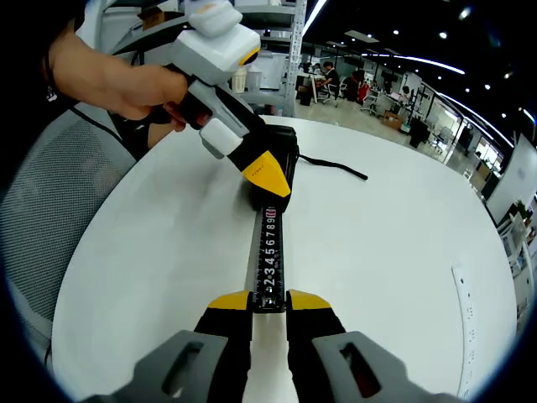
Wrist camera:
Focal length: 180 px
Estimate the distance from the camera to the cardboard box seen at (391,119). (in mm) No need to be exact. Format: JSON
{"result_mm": 3217}
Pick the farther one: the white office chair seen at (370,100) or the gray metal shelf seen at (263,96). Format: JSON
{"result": "white office chair"}
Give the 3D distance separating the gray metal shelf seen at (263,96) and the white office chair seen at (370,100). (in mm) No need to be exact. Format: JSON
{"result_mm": 4686}
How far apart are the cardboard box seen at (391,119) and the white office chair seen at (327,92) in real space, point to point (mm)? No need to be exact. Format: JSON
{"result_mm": 1724}
